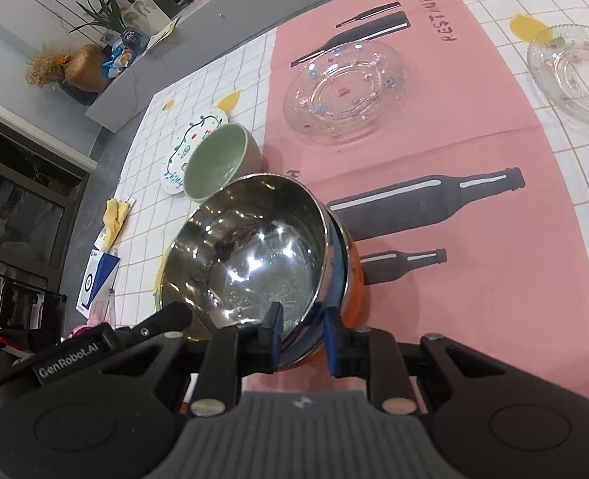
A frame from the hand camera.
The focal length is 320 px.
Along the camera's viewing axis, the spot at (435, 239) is 23.2 cm out.
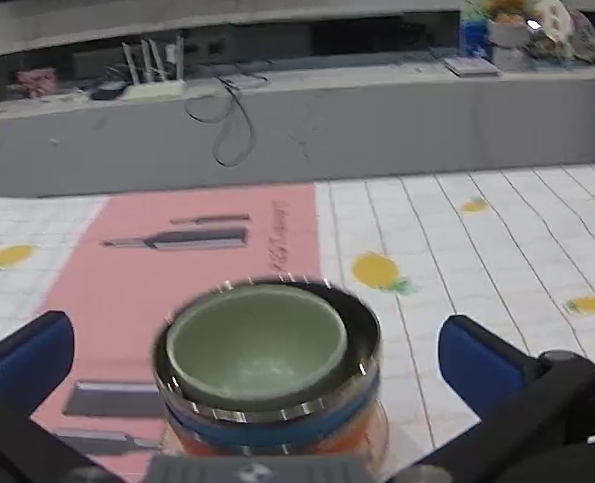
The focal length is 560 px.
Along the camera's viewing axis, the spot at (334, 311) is 32.0 cm out.
